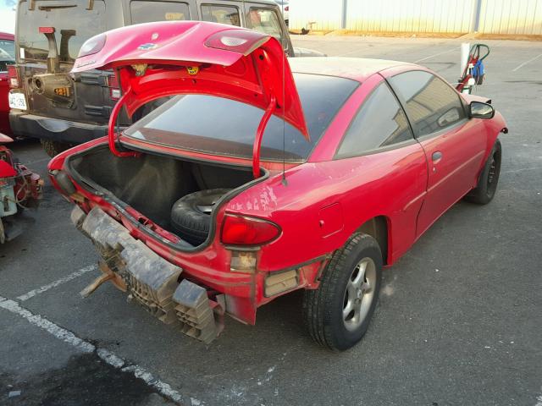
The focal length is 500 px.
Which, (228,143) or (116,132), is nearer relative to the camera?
(228,143)

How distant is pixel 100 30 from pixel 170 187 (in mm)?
2597

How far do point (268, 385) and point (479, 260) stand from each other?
2155 mm

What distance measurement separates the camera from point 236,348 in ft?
9.57

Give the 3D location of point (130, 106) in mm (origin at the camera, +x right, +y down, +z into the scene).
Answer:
(-871, -602, 3092)

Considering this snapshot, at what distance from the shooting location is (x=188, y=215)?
2828mm

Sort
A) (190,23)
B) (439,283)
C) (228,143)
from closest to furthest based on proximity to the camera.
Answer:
1. (190,23)
2. (228,143)
3. (439,283)

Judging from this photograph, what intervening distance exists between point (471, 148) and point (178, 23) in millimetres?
2713

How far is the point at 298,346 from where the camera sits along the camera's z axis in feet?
9.57

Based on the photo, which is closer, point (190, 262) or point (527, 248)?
point (190, 262)

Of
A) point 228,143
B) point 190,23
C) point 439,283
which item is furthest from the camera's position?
point 439,283

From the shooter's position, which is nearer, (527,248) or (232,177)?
(232,177)

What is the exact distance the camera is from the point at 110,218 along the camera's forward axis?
2.86 meters

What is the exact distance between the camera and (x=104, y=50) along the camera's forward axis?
2406 millimetres

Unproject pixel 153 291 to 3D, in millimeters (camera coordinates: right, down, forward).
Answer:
(-556, 420, 2361)

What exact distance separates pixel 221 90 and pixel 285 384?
5.17 ft

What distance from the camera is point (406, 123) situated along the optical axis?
3301mm

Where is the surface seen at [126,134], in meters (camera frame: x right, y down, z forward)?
(-0.98, -0.46, 3.38)

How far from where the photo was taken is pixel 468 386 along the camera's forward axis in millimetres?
2570

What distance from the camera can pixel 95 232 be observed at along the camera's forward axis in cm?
280

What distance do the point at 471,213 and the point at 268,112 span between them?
311 cm

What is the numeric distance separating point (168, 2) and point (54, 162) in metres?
3.35

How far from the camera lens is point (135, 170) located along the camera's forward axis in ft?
11.1
